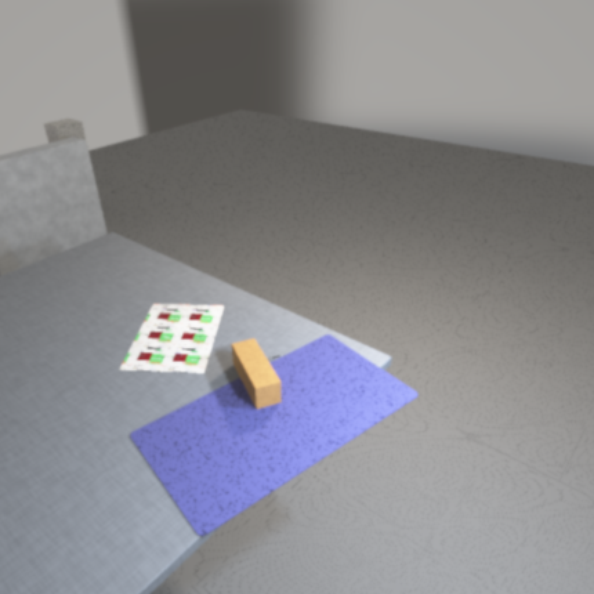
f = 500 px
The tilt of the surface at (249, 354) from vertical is 90 degrees.
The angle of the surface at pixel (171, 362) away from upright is 90 degrees.
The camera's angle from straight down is 58 degrees.
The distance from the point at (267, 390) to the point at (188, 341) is 32.5 centimeters.
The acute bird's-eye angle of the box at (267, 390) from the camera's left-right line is 66 degrees.
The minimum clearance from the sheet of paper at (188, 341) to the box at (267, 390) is 6.6 centimeters.
